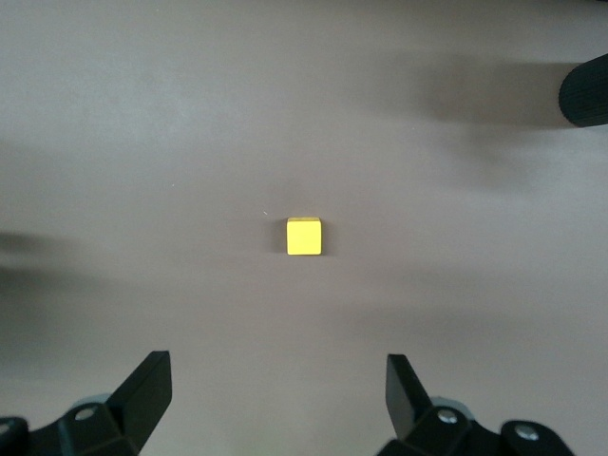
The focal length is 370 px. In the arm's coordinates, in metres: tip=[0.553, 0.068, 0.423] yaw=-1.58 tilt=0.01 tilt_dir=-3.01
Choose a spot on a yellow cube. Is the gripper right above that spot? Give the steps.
Yellow cube: at (302, 228)
Going straight down, the gripper lands at: (296, 237)
Gap right in the image ≈ 0.009 m
Gap up in the image ≈ 0.013 m
Image right, in the arm's axes = (cos(yaw), sin(yaw)) = (cos(-1.58), sin(-1.58)) = (-0.009, -1.000)
Image up, in the arm's axes = (-sin(yaw), cos(yaw)) = (1.000, -0.009)
Move = gap right · image right + gap up · image up = 0.009 · (-0.009, -1.000) + 0.013 · (1.000, -0.009) = (0.013, -0.009) m
New position = tip + move = (0.553, 0.068) + (0.013, -0.009) = (0.566, 0.059) m
Length of the move = √(0.013² + (-0.009)²) = 0.016 m
Lined up (within 0.02 m)? 0.016 < 0.02, so yes
